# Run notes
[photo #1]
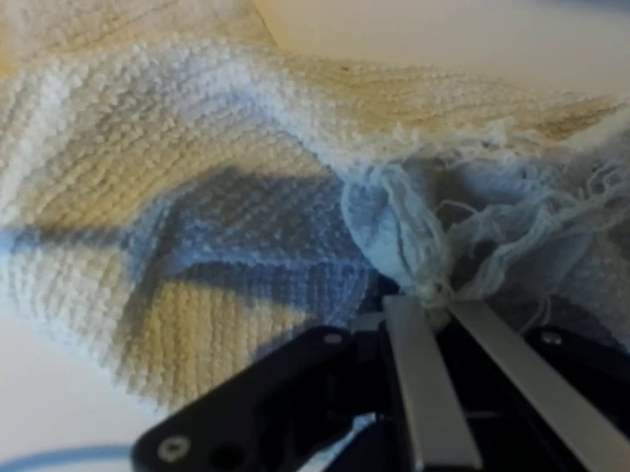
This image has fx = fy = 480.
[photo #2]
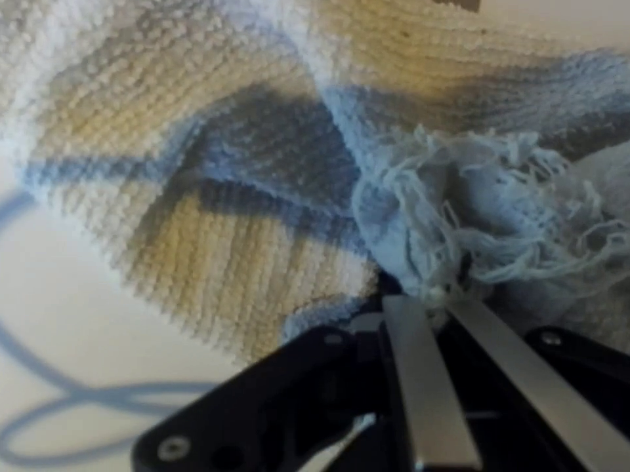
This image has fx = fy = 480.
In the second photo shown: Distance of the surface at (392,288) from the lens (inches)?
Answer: 6.2in.
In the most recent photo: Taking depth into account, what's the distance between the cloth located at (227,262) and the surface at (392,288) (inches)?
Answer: 2.1in.
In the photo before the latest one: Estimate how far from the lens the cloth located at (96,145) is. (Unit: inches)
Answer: 5.2in.
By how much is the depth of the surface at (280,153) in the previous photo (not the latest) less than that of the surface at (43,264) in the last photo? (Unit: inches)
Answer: 1.2in.
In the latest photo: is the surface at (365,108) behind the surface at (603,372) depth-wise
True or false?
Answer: True.
